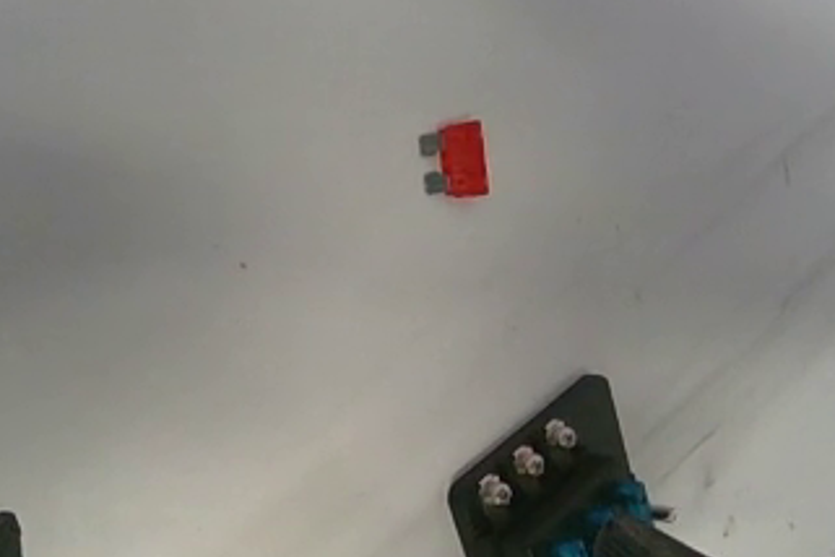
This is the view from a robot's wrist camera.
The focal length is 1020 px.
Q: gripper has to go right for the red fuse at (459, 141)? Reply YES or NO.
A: YES
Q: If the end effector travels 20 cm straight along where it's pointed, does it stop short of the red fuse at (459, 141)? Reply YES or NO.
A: NO
